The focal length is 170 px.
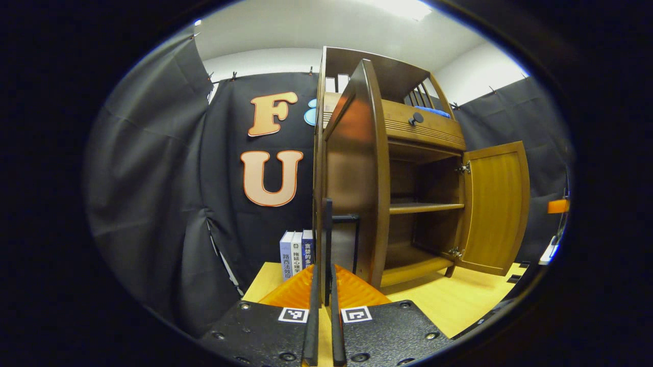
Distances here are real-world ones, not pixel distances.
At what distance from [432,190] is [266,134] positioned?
0.91 m

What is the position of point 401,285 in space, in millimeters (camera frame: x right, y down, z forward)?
(308, 458, 489)

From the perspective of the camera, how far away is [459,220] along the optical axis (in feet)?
1.55

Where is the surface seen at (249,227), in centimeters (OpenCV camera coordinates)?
(-43.1, 26.4, 82.6)

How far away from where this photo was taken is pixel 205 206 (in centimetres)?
71.4

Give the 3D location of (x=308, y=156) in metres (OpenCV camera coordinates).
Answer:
(-0.083, -0.167, 0.806)

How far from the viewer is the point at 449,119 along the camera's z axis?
45.4cm

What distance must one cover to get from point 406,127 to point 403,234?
674 mm

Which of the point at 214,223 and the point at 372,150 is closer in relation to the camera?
the point at 372,150

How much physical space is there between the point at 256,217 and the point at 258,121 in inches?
23.92

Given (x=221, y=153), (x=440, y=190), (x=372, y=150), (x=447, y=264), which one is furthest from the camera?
(x=221, y=153)

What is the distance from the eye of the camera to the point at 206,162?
718 millimetres

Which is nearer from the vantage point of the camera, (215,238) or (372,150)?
(372,150)

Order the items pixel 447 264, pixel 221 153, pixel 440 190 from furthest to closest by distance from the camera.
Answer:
pixel 221 153 → pixel 440 190 → pixel 447 264

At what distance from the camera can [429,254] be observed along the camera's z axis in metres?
0.61

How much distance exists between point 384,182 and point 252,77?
1.26m

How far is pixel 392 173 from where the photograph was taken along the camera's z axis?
2.599 ft

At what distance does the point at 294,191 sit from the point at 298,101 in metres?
0.59

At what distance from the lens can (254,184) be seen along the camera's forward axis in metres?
0.80

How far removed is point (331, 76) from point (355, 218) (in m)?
0.93

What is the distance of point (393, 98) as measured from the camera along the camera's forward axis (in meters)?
0.85

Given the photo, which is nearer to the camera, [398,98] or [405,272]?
[405,272]

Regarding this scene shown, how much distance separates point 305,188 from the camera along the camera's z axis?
816 mm
